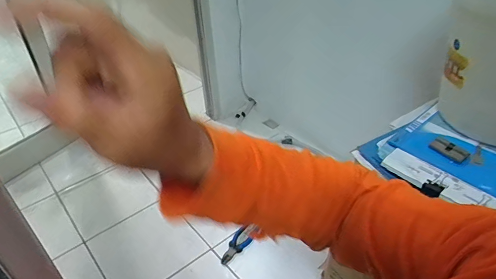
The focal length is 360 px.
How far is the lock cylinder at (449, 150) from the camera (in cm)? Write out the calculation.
Edges: (432, 140), (466, 159)
Physical size: about 7.4 cm
Size in pixels = sqrt((466 - 432)^2 + (159 - 140)^2) = 39 px
Depth = focal length * physical size / size in pixels = 360 * 7.4 / 39 = 68.3 cm
